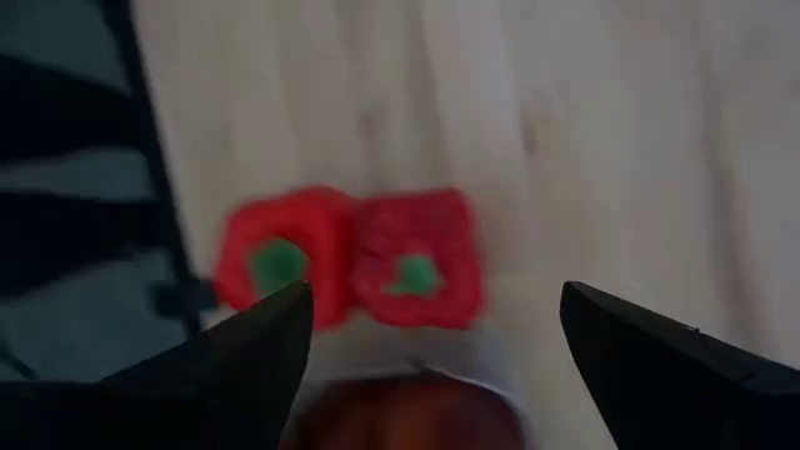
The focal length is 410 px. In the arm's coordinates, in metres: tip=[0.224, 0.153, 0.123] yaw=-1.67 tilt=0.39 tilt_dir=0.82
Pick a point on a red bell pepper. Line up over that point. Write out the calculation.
Red bell pepper: at (418, 264)
Going straight down, the gripper lands at: (478, 251)
Gap right in the picture ≈ -0.024 m
Gap up in the picture ≈ -0.006 m
Picture right, in the arm's axes = (cos(yaw), sin(yaw)) = (cos(-1.67), sin(-1.67)) = (-0.099, -0.995)
Picture up, in the arm's axes = (-sin(yaw), cos(yaw)) = (0.995, -0.099)
Move = gap right × picture right + gap up × picture up = -0.024 × (-0.099, -0.995) + (-0.006) × (0.995, -0.099) = (-0.004, 0.024) m
Goal = tip + move = (0.224, 0.153) + (-0.004, 0.024) = (0.220, 0.177) m
Length of the move = √((-0.004)² + 0.024²) = 0.024 m
Lined up before moving (within 0.02 m)? 0.024 ≥ 0.02, so no
